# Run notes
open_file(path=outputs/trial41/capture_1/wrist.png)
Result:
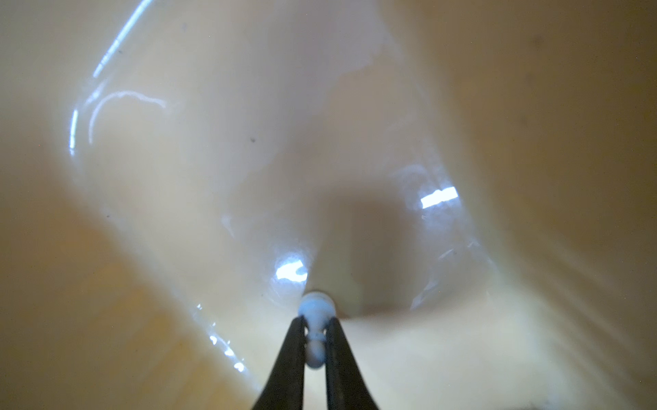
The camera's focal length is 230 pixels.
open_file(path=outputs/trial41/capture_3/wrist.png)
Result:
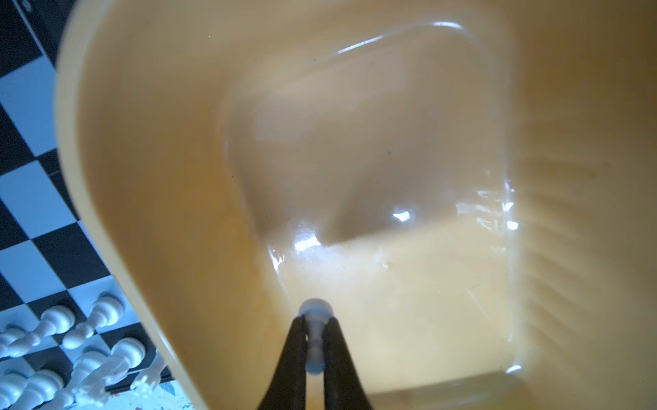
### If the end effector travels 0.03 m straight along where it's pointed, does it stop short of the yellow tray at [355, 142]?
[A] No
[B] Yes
B

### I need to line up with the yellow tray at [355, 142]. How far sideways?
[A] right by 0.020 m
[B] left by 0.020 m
A

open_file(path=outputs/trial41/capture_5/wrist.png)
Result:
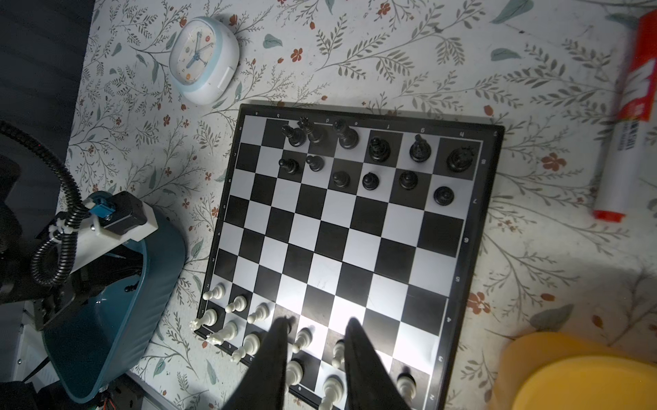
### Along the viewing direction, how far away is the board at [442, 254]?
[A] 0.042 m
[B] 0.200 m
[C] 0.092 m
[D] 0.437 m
B

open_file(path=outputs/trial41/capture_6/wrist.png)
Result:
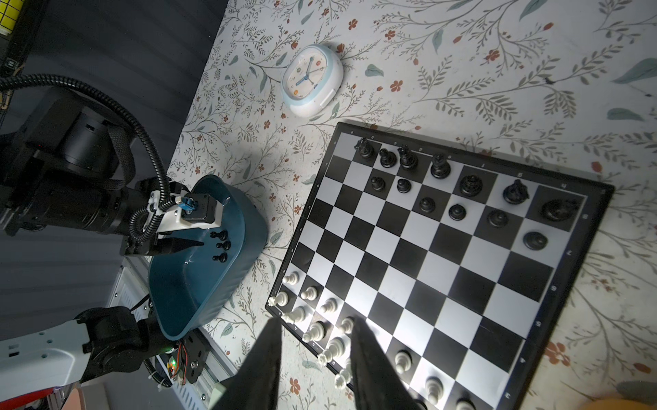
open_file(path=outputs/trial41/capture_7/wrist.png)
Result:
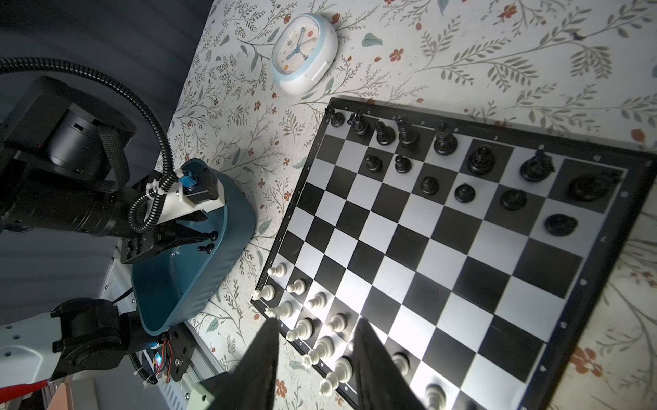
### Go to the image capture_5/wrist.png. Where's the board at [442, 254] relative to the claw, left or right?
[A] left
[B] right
B

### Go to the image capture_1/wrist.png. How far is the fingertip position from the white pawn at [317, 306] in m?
0.010 m

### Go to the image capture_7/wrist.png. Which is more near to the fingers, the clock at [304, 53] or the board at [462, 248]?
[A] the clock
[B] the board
B

